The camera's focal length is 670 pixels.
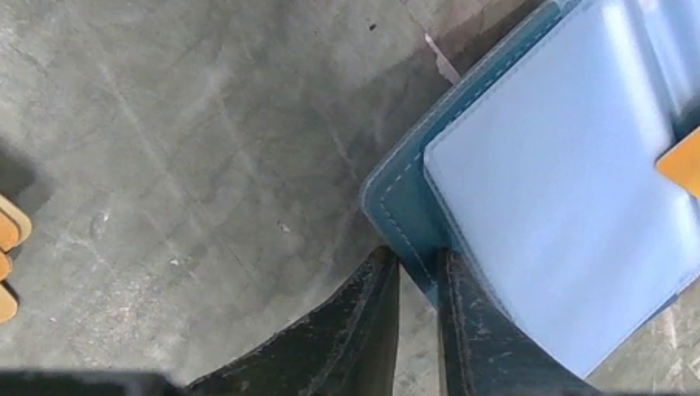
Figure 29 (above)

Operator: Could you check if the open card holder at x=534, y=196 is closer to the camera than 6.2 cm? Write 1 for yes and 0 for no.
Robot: 0
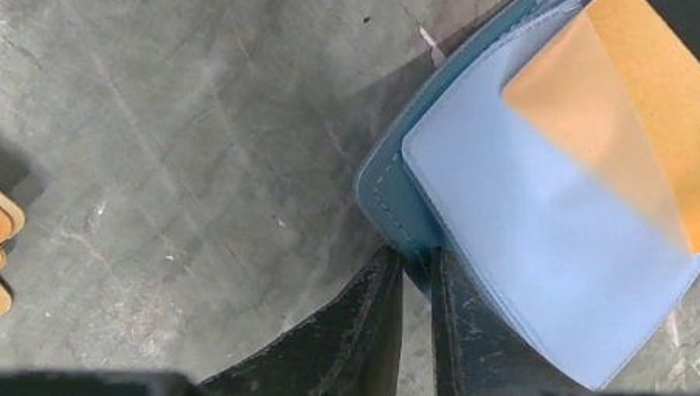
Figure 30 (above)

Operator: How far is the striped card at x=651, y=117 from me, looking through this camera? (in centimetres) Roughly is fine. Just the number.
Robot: 15
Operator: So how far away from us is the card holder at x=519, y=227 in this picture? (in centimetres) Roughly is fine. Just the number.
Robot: 15
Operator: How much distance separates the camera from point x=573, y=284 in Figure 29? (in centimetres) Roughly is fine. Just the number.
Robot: 17
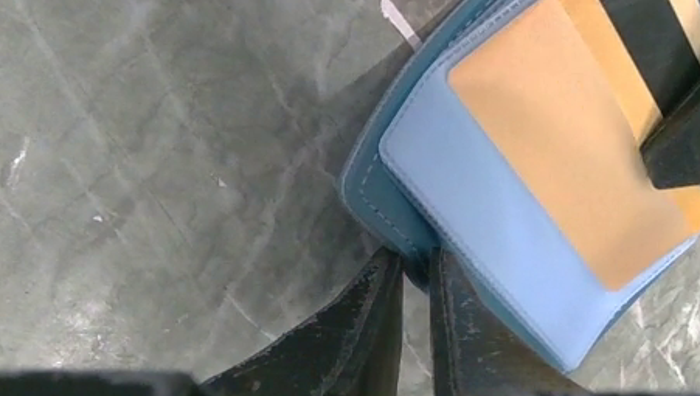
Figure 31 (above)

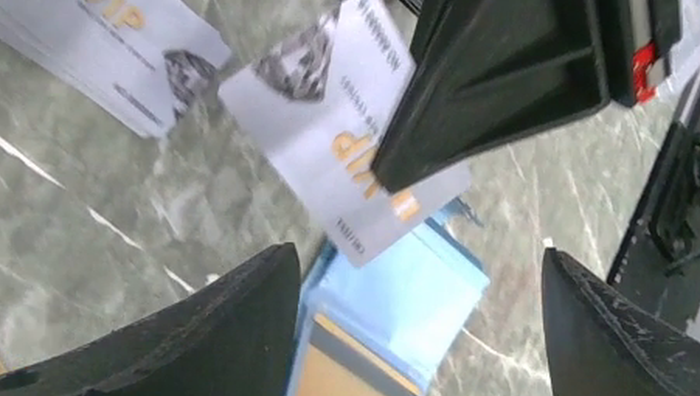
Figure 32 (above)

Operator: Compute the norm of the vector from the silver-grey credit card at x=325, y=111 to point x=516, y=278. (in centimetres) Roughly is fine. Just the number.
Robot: 27
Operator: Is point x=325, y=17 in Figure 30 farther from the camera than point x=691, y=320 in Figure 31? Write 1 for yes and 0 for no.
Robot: 0
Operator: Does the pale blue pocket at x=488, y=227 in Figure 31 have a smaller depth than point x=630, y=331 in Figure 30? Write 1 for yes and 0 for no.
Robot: 1
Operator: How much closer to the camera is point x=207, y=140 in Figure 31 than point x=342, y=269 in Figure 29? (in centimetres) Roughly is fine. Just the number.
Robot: 2
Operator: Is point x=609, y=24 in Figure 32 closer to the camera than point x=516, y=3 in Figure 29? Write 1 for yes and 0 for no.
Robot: 0
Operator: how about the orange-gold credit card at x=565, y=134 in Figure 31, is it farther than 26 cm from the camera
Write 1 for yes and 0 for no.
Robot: 0
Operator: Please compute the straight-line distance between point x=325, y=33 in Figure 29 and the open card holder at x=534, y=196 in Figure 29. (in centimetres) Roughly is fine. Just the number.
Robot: 6
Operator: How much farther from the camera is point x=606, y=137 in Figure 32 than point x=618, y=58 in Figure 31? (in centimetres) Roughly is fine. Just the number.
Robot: 36
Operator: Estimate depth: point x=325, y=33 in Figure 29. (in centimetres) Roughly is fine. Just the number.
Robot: 13
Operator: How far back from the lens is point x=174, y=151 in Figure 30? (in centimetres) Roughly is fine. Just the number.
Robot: 13
